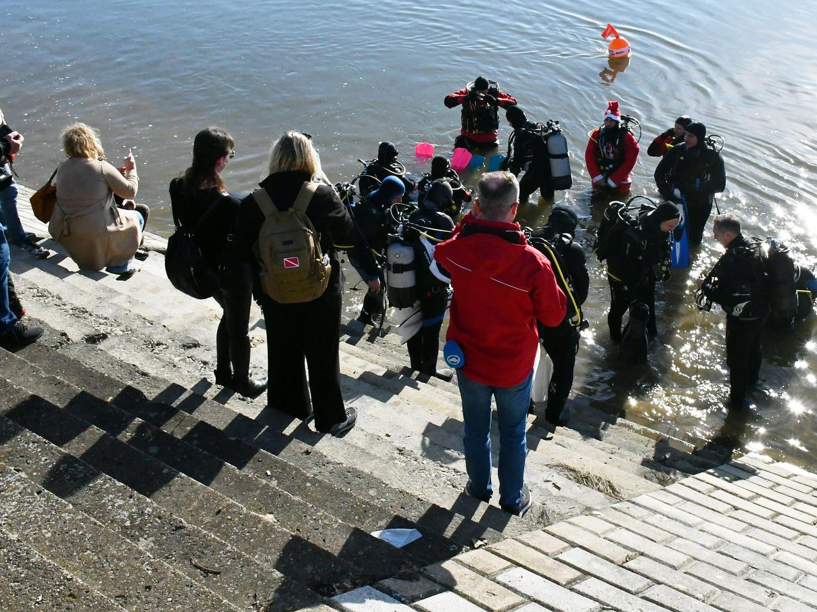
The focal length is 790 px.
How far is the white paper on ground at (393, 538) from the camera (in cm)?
318.4
